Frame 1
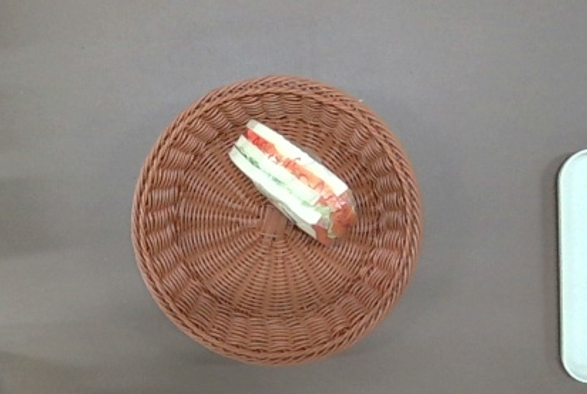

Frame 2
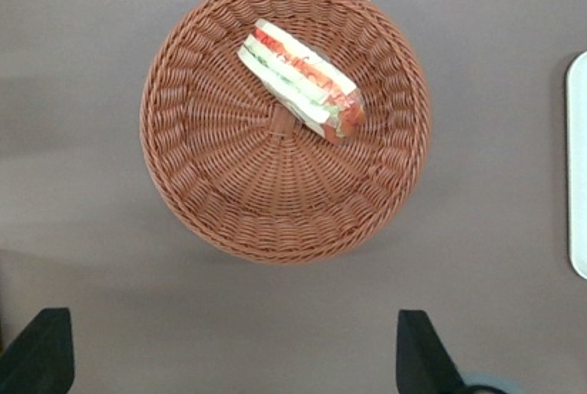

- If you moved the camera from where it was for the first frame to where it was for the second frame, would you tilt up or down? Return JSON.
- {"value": "down"}
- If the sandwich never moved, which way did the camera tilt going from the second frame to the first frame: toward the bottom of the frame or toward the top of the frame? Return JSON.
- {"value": "toward the top of the frame"}
